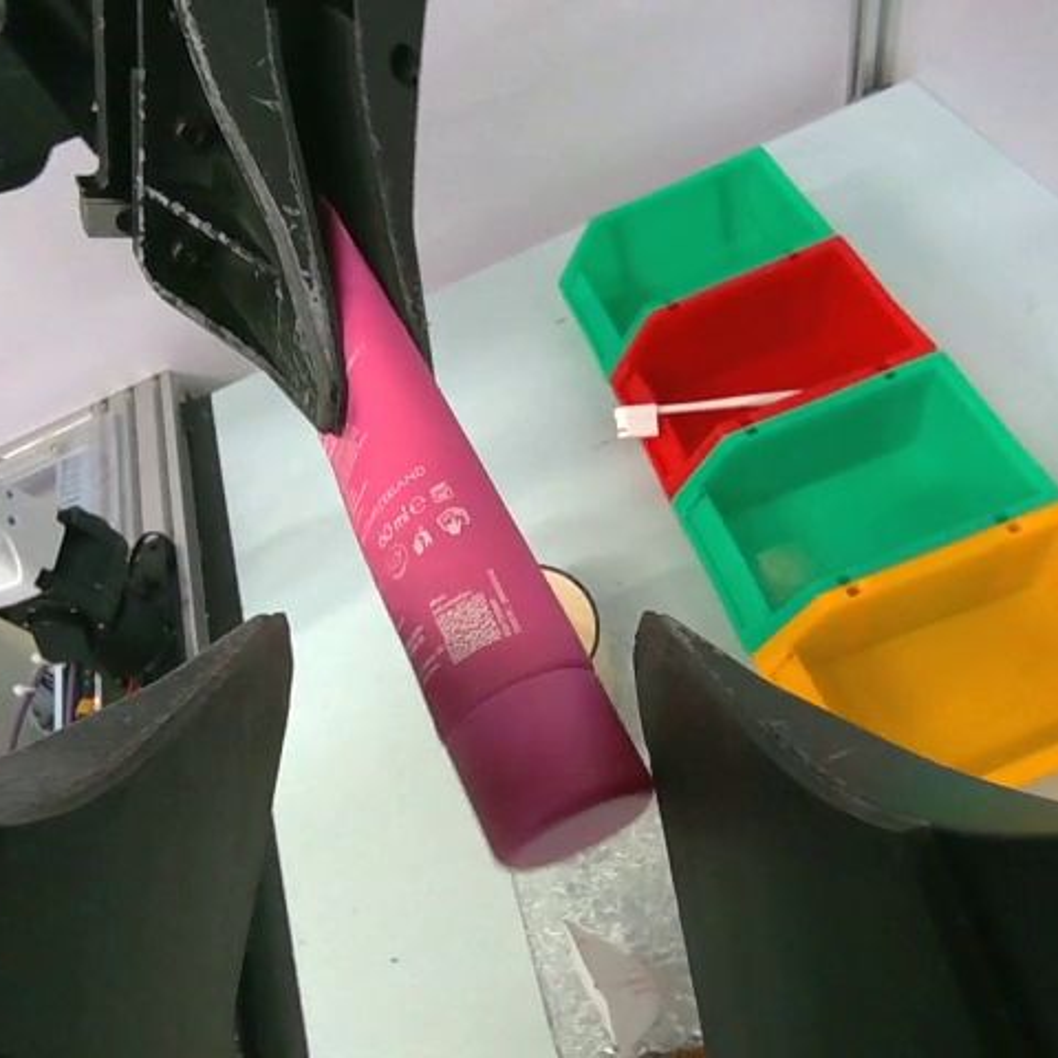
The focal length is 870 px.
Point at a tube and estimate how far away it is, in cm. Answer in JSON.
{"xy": [554, 776], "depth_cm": 13.8}
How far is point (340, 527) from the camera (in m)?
0.691
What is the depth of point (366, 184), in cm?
19.3
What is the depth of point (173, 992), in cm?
9.1
